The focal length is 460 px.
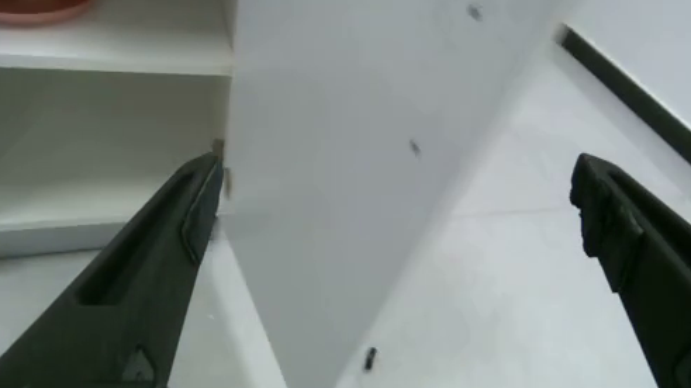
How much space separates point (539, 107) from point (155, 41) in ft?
4.328

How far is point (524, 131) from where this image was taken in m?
1.417

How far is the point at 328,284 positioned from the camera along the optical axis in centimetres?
45.4

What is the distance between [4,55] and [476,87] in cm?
53.3

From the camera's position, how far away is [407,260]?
327 mm

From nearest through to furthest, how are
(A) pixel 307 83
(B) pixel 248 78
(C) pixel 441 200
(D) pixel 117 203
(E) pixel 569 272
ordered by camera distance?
(C) pixel 441 200, (A) pixel 307 83, (B) pixel 248 78, (D) pixel 117 203, (E) pixel 569 272

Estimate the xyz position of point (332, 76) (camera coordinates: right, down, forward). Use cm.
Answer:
(-1.1, -9.5, 37.0)

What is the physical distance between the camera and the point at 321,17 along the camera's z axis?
1.205ft

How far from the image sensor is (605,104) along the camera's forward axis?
5.513 ft

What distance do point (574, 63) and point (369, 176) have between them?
6.120 ft

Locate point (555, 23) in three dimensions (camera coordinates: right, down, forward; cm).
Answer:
(9.2, -7.5, 19.3)

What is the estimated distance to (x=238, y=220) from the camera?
27.46 inches

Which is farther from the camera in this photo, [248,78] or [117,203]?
[117,203]

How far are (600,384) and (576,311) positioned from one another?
0.158 m

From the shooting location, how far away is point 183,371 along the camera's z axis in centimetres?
71.9

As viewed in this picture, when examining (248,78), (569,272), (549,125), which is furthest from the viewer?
(549,125)

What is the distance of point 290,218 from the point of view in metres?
0.507

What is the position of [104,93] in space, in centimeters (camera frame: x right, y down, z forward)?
(-46.9, -19.7, 90.2)

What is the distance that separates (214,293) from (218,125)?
29.8 cm

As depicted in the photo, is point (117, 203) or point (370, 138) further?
point (117, 203)

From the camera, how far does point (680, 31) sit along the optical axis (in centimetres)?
145.5

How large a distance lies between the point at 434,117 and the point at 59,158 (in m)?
0.732

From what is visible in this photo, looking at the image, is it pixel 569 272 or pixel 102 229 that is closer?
pixel 102 229
